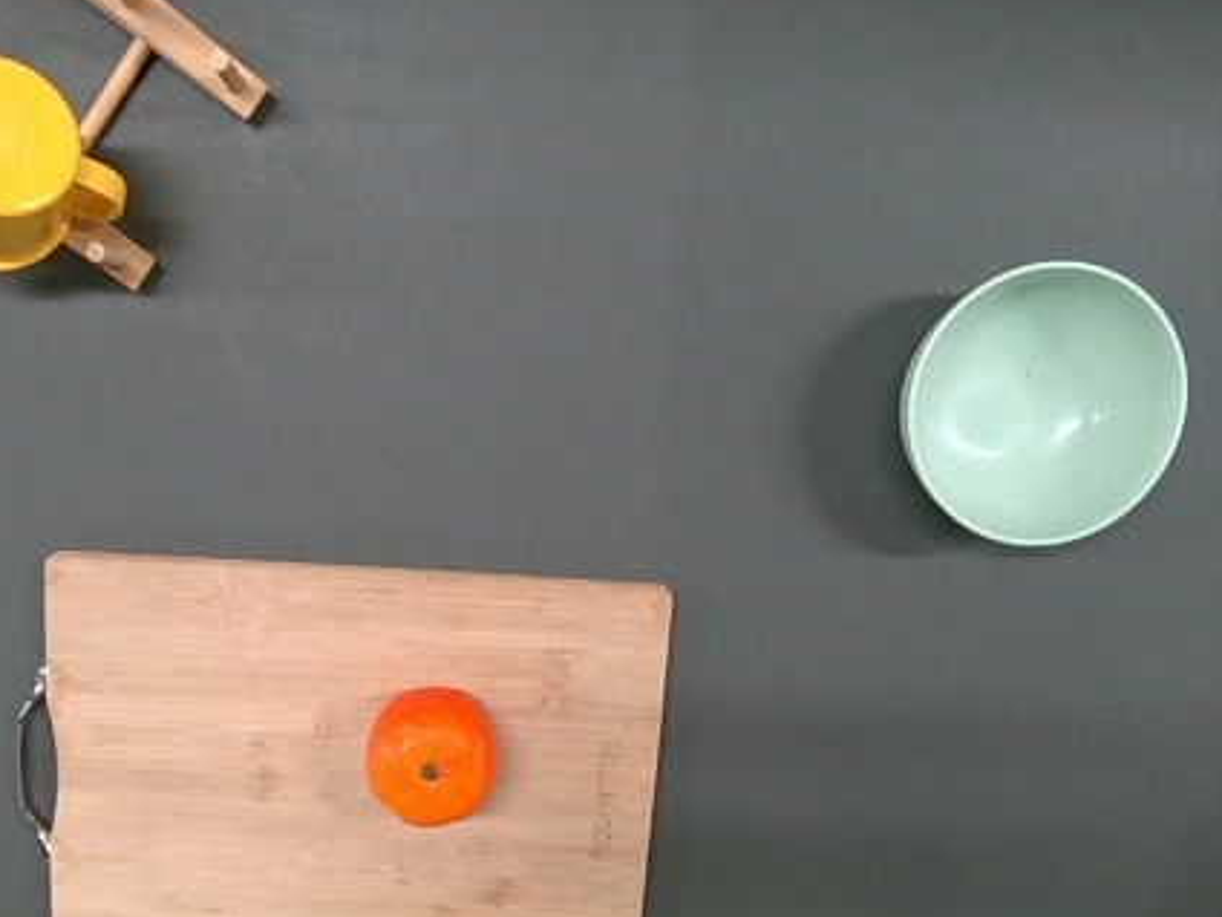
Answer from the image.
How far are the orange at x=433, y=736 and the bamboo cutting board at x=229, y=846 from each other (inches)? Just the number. 6.0
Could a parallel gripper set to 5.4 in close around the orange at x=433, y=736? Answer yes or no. yes
